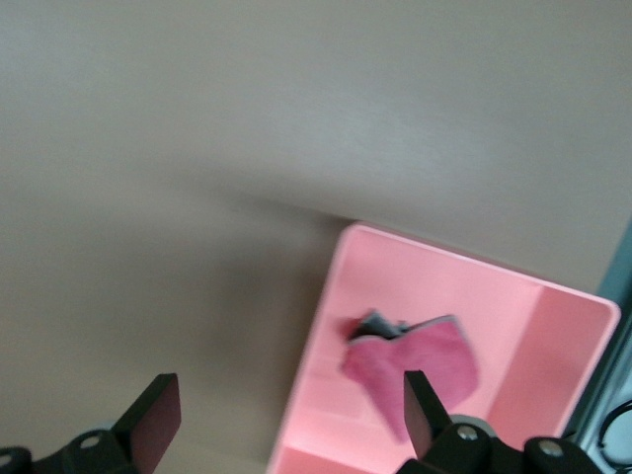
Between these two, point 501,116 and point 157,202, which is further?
point 157,202

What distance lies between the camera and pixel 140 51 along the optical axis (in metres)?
0.41

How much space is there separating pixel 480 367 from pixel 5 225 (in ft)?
1.93

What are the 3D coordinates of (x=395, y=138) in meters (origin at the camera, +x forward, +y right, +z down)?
(0.405, 0.082, -0.106)

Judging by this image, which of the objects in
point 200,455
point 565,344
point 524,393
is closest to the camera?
point 565,344

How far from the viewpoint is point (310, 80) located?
1.313ft

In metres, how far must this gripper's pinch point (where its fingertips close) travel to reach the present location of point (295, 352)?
0.30

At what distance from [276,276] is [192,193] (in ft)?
0.44

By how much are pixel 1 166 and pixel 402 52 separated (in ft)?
1.54

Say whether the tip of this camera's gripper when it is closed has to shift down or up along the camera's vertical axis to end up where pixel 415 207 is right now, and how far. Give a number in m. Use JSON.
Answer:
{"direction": "up", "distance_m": 0.093}

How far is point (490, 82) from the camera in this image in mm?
388

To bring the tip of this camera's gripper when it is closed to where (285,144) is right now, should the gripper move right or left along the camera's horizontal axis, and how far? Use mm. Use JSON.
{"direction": "left", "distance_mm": 24}

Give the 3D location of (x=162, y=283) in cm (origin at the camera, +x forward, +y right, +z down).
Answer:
(45.3, -18.6, 5.4)

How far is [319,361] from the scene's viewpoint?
45.5cm

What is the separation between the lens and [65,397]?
1.611ft

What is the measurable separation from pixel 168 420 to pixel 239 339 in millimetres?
327

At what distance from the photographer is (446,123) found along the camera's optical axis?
39.8cm

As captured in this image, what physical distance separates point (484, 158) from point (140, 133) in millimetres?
375

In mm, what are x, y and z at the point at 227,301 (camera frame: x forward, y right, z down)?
(452, -107, 75)

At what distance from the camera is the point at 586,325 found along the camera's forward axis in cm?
35.5

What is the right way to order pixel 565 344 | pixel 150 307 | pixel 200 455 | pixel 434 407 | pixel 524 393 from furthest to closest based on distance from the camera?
pixel 200 455
pixel 150 307
pixel 524 393
pixel 565 344
pixel 434 407

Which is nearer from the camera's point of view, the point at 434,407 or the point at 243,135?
the point at 434,407

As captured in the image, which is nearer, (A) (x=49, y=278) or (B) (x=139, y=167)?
(B) (x=139, y=167)

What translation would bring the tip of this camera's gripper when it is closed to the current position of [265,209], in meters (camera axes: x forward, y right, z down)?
(0.265, -0.049, -0.092)

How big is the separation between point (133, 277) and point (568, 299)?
1.575ft

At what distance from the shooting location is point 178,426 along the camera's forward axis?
5.75 inches

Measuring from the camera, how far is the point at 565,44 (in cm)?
37.7
